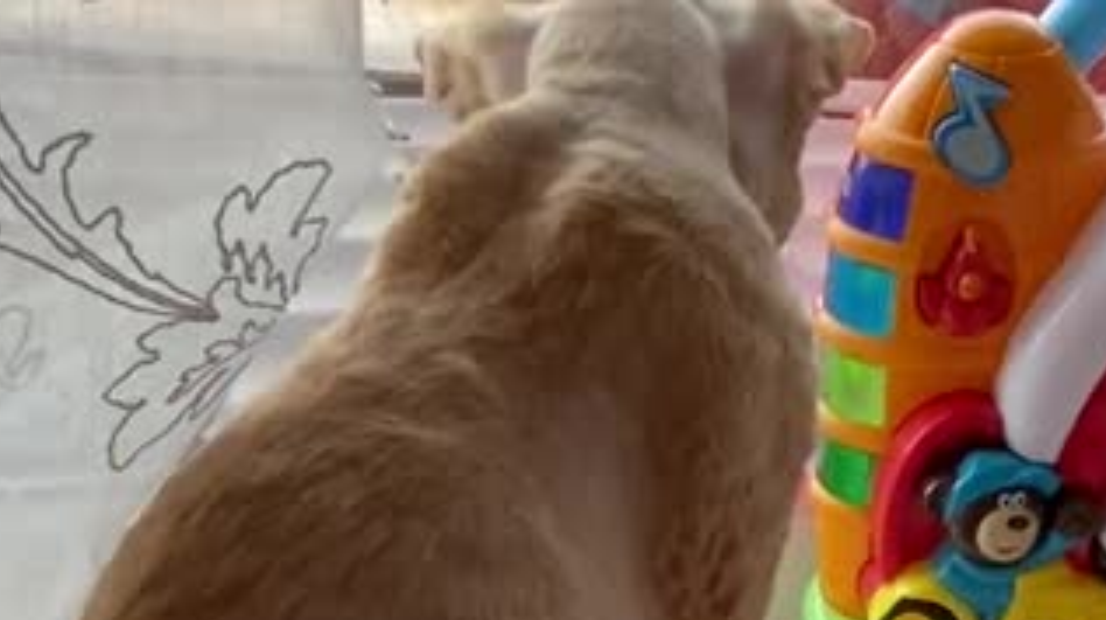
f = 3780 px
the toy animal figure at <1002, 530> width estimate: 0.05 m
camera range to the toy animal figure at <1002, 530>: 1.32 m
